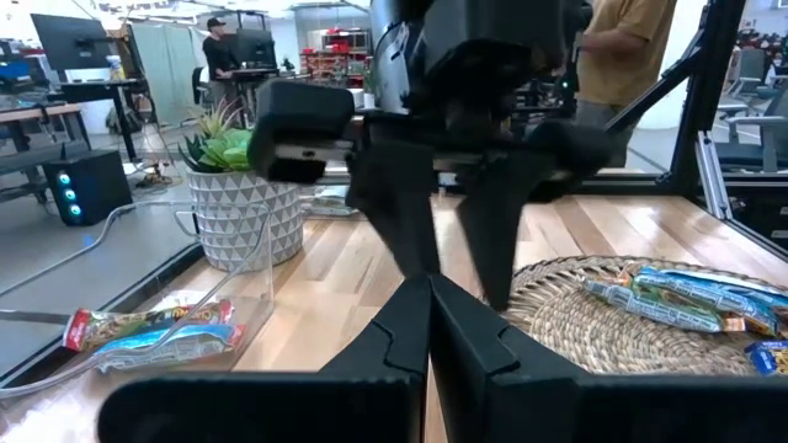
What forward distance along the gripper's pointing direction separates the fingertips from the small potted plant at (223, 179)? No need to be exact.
14 inches.
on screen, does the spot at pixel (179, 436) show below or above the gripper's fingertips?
Below.
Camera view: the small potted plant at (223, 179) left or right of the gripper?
Left.
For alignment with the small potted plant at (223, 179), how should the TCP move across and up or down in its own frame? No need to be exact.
8 inches to the left and 2 inches down.
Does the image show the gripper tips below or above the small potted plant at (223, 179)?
Below.
